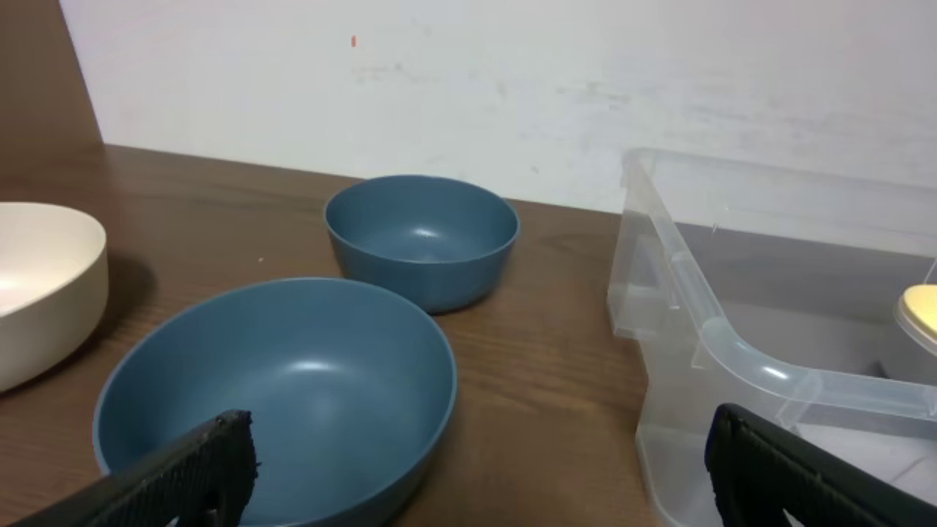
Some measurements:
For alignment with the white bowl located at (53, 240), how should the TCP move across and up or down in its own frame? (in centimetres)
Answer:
30.9 cm to the left, 6.5 cm down.
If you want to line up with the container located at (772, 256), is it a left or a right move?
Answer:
Right.
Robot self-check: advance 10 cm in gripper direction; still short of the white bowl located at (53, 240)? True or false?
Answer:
True.
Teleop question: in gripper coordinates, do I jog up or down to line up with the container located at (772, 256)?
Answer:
Down.
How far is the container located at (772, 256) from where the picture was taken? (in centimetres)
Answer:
Roughly 41.9 cm.
